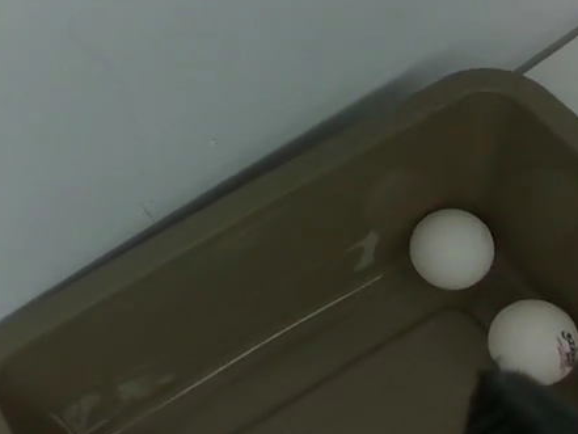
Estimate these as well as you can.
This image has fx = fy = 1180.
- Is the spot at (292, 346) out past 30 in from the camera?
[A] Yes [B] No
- [B] No
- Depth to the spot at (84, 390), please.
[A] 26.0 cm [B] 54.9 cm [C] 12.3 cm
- [B] 54.9 cm
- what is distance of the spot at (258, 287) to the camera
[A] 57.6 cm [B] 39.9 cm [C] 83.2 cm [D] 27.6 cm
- [A] 57.6 cm
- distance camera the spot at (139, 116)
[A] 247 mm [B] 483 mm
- [B] 483 mm
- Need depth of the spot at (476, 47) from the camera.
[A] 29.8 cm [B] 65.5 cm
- [B] 65.5 cm
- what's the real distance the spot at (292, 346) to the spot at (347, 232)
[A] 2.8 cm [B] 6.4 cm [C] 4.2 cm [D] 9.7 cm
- [B] 6.4 cm
